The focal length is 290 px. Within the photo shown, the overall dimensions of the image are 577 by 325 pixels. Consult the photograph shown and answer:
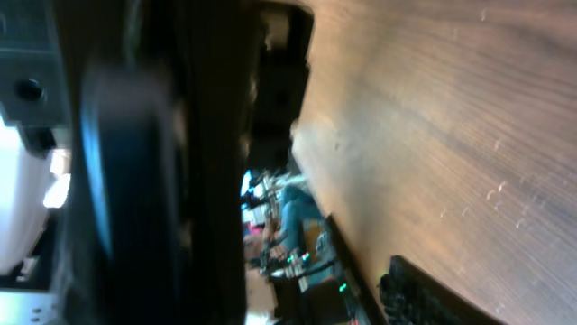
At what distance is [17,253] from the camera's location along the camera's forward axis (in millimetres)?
218

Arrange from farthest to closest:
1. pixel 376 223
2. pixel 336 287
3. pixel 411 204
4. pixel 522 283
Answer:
pixel 336 287 → pixel 376 223 → pixel 411 204 → pixel 522 283

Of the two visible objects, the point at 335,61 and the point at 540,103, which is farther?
the point at 335,61

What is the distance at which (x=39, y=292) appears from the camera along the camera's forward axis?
22.5 cm

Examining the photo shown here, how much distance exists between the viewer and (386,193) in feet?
0.96

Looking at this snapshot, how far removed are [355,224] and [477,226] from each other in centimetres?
24.1

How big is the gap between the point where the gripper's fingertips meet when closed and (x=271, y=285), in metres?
0.34

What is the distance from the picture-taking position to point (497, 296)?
17.4 centimetres

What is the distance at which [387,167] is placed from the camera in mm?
280

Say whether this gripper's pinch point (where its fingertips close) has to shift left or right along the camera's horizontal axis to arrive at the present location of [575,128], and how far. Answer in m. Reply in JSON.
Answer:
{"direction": "right", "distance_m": 0.114}

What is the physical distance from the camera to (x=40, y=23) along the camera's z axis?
0.08 metres

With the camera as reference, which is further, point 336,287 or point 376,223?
point 336,287

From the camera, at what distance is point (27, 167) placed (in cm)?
18.8

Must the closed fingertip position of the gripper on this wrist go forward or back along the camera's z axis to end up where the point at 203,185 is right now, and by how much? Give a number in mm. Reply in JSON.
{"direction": "back", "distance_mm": 47}

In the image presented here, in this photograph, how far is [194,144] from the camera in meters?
0.05

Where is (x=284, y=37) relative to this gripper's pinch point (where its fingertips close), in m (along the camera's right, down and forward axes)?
(0.000, -0.083, 0.019)

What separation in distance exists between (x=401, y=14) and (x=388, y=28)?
20mm

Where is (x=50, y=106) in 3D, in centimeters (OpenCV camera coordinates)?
(-8.1, -1.9, 9.9)

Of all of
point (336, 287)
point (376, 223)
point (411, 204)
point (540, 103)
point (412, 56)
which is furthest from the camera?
point (336, 287)

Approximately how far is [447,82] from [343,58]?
16.5cm

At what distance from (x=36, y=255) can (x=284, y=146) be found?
0.799ft

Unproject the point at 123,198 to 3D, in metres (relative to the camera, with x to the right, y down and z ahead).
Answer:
(-0.025, 0.006, 0.044)

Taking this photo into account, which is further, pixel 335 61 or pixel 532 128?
pixel 335 61

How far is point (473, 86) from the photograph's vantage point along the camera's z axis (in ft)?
0.52

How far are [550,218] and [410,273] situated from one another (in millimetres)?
104

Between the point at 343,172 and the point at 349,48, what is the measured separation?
17.6cm

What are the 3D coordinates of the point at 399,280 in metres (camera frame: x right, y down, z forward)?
(0.032, 0.034, 0.082)
